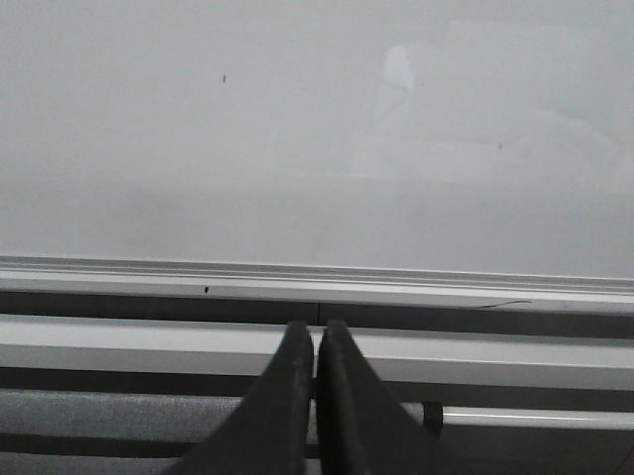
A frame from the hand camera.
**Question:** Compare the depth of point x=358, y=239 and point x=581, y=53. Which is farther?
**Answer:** Point x=358, y=239

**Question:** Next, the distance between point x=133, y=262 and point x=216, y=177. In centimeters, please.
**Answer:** Approx. 7.2 cm

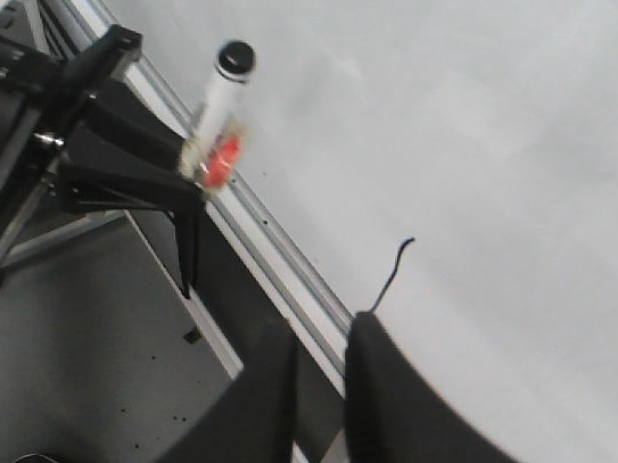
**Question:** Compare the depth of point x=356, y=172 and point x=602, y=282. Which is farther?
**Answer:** Point x=356, y=172

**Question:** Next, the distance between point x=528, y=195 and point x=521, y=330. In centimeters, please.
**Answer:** Approx. 6.9 cm

